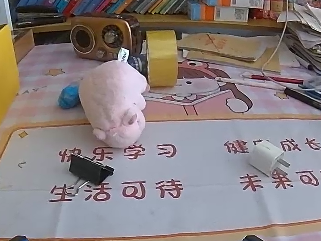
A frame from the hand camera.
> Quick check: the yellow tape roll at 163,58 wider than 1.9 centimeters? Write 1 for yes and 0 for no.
1
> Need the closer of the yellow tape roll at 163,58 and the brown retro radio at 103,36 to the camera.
yellow tape roll
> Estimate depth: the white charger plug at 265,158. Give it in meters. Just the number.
0.330
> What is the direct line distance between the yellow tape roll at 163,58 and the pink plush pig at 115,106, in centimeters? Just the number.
15.3
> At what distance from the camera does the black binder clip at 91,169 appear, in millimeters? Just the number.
335
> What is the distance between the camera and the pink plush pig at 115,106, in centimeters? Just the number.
34.9
